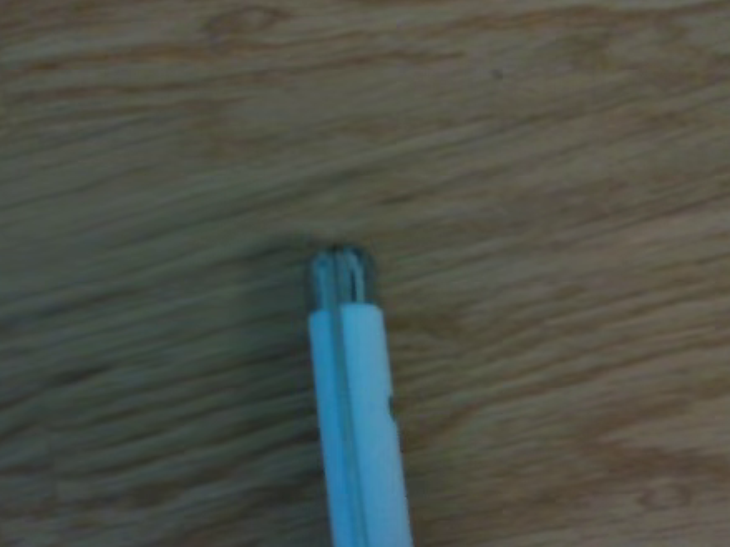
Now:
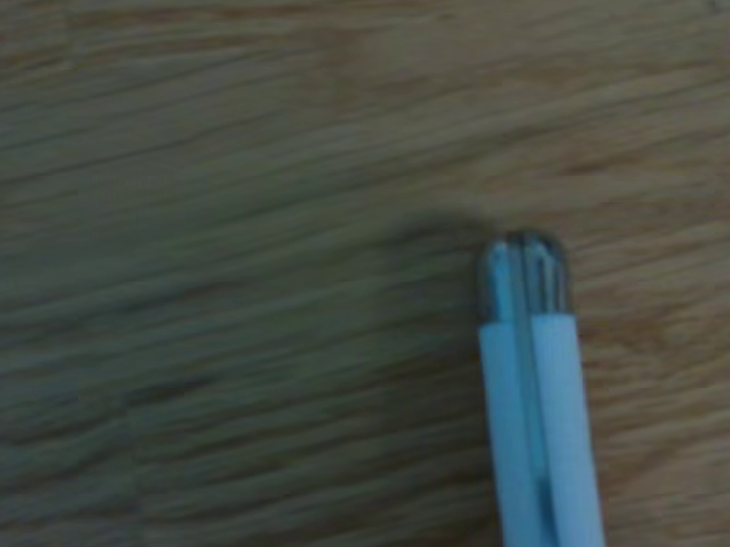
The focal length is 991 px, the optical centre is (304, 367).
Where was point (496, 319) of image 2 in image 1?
[319, 308]
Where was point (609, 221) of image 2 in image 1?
[418, 238]
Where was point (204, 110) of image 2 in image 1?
[108, 162]
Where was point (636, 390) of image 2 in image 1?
[438, 366]
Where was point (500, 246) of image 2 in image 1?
[322, 254]
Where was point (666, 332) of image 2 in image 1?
[461, 322]
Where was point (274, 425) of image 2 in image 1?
[159, 400]
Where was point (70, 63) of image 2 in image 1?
[6, 130]
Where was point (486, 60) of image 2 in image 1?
[324, 120]
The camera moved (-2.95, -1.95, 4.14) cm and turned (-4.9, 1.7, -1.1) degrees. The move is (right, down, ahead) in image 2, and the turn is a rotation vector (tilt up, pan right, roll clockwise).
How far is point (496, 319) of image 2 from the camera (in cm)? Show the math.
In image 1: (319, 308)
Lens distortion: small
With the camera's turn undone = (319, 308) rotated by (4.9, -1.7, 1.1) degrees = (292, 222)
Parallax in x = 292 - 496 = -204 px
Pixels from centre = 292 - 304 = -12 px
Depth = (focal length · move right - pixels from centre · move ahead) / parallax = (991 · (-2.95) - (-12) · 4.14) / (-204) = (-2923.45 - (-49.68)) / (-204) = -2873.77 / (-204) = 14.1 cm
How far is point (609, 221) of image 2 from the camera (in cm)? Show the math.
In image 1: (418, 238)
Lens distortion: small
With the camera's turn undone = (418, 238) rotated by (4.9, -1.7, 1.1) degrees = (393, 153)
Parallax in x = 393 - 609 = -216 px
Pixels from centre = 393 - 304 = 89 px
Depth = (focal length · move right - pixels from centre · move ahead) / parallax = (991 · (-2.95) - 89 · 4.14) / (-216) = (-2923.45 - 368.46) / (-216) = -3291.91 / (-216) = 15.2 cm
